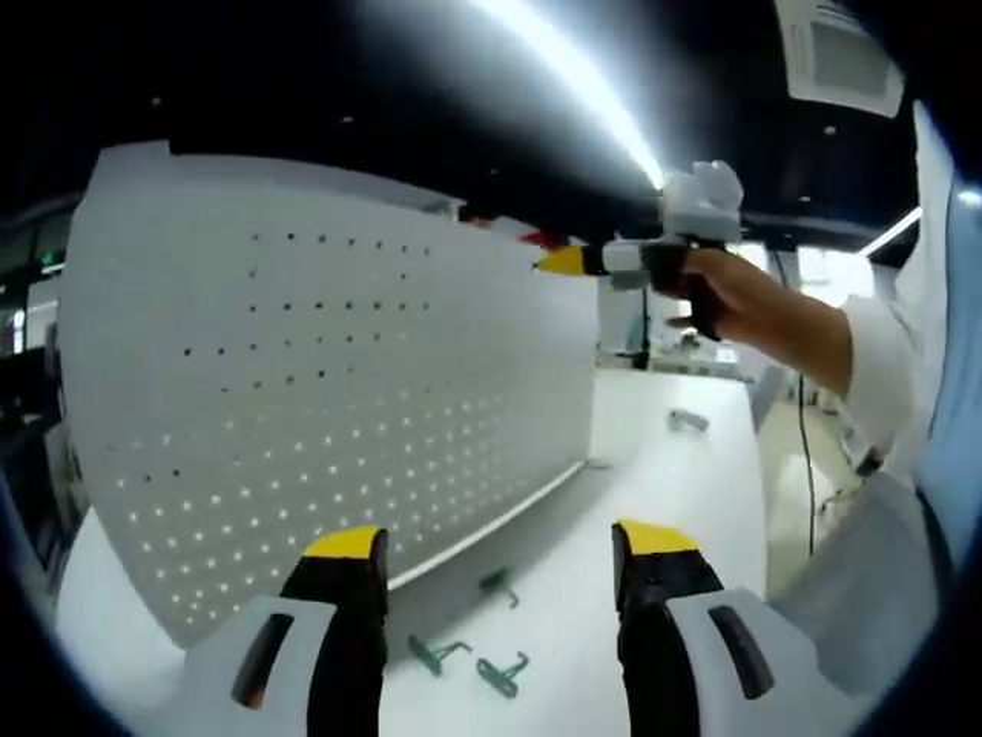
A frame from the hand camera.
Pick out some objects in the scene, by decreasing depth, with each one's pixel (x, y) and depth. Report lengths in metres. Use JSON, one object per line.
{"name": "gray metal part", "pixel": [678, 418], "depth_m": 0.779}
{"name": "green hook", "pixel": [497, 581], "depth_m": 0.301}

